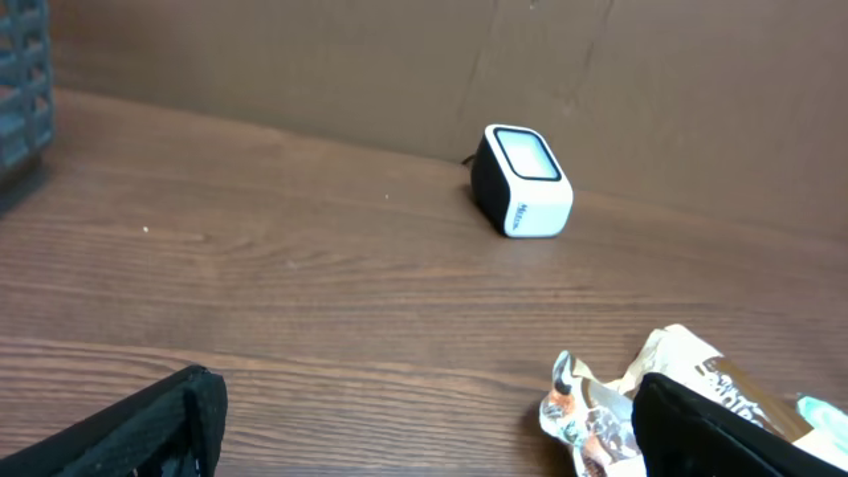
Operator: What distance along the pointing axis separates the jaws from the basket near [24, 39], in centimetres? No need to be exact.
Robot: 25 centimetres
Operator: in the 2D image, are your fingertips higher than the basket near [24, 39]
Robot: No
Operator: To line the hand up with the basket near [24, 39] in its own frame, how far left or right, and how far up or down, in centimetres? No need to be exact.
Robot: Left 27 centimetres, then up 7 centimetres
